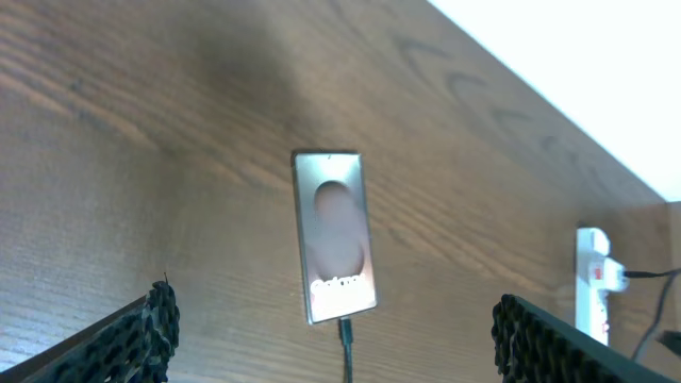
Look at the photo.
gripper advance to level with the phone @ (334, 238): 21.6 centimetres
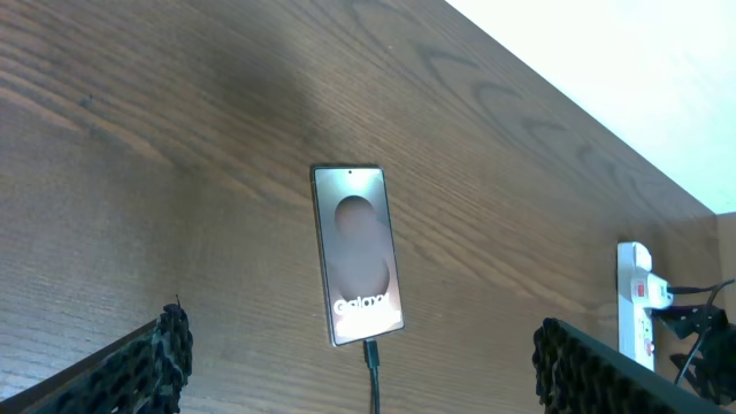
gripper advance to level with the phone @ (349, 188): 26.1 centimetres
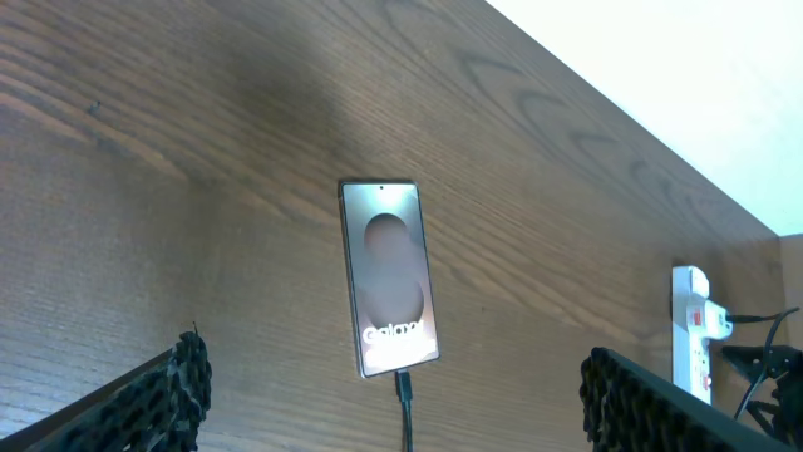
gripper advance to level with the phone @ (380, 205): 26.1 centimetres
